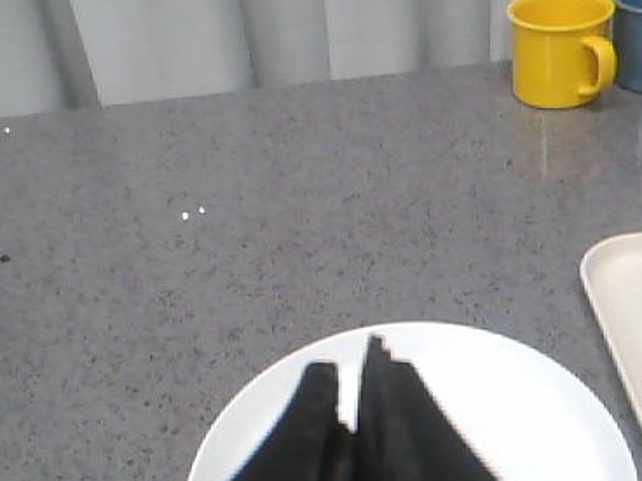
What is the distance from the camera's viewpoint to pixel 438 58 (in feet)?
2.35

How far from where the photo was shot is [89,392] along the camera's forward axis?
44.7 cm

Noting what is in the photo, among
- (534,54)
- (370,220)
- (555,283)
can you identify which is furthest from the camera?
(534,54)

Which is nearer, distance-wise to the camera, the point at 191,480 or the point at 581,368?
the point at 191,480

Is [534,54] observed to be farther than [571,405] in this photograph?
Yes

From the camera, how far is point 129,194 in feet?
1.97

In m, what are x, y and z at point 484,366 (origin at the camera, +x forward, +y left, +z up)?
(0.409, -0.078, -0.061)

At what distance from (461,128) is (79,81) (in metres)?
0.33

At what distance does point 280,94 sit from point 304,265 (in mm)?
238

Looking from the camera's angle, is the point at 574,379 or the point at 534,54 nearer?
the point at 574,379

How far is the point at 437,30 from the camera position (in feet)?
2.31

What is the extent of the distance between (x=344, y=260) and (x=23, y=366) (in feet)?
0.61

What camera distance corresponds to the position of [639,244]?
1.529ft

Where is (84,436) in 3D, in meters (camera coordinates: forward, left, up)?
(0.424, 0.114, -0.095)

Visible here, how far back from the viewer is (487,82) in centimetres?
67.2

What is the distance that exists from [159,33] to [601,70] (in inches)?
13.43

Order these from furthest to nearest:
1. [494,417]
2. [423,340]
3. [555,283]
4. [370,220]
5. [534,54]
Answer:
[534,54]
[370,220]
[555,283]
[423,340]
[494,417]

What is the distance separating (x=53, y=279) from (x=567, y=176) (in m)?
0.33

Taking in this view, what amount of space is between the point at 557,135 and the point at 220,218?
240 mm

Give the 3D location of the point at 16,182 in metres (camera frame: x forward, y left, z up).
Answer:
(0.639, 0.221, 0.043)

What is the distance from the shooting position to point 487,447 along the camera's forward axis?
1.267 ft

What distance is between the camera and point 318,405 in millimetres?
109

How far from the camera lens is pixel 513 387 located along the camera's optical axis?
39.9 cm
